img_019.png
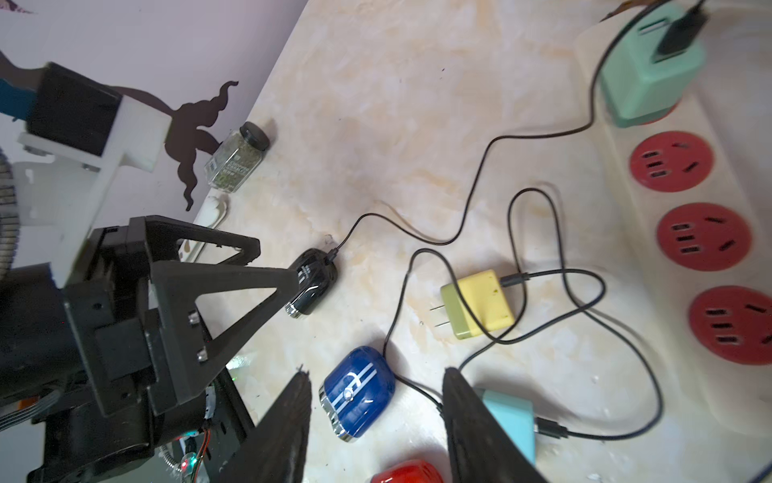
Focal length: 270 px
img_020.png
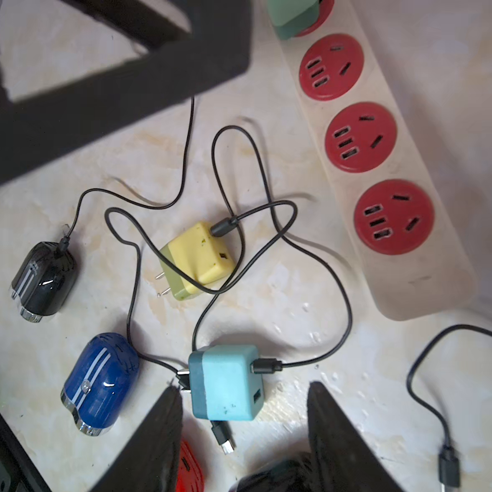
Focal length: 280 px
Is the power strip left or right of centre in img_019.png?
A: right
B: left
A
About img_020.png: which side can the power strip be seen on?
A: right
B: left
A
